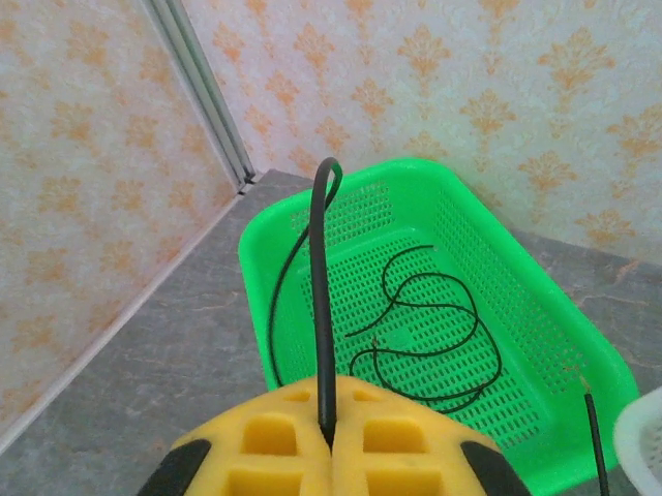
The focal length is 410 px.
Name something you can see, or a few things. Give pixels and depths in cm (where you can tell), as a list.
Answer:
- black cable (321, 289)
- green basket (414, 171): 49.7 cm
- white basket (643, 439): 26.5 cm

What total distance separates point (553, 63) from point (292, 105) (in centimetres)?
34.1

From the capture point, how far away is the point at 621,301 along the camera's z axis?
0.434m

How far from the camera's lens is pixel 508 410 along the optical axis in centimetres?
38.2

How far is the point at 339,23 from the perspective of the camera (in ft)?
1.471

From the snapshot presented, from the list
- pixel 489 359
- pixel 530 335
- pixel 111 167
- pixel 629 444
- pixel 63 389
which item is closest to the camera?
pixel 629 444

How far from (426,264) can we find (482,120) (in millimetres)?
180

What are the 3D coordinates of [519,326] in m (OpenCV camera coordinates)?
(0.182, 0.081, 0.398)

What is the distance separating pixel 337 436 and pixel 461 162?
47.8 cm

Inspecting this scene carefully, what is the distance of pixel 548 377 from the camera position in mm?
370

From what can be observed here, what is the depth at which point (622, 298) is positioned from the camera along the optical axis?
436 mm

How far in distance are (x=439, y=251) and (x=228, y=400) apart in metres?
0.308

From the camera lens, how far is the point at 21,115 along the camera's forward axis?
0.454m

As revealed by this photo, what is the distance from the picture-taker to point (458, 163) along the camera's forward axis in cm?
50.0

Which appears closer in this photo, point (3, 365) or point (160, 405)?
point (160, 405)

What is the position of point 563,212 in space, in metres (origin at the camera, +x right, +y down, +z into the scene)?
(0.268, -0.038, 0.471)

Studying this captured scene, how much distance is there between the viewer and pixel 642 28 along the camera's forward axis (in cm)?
31.5

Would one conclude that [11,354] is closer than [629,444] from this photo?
No
